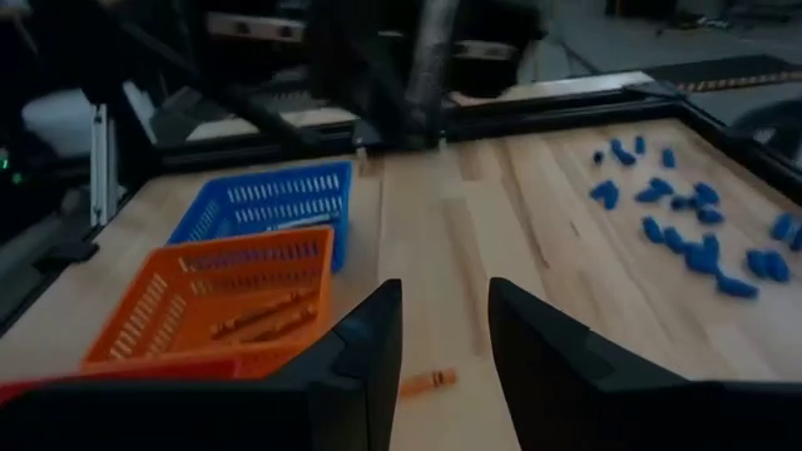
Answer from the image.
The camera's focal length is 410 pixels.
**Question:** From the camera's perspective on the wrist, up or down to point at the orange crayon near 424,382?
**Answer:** down

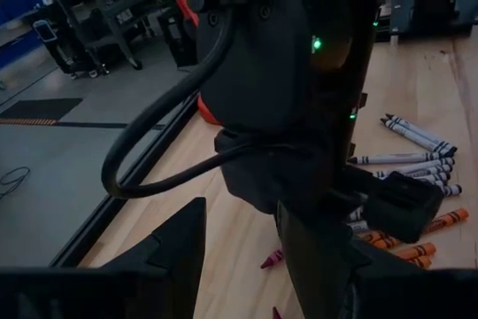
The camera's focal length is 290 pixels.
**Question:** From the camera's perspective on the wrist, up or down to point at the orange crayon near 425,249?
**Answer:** down

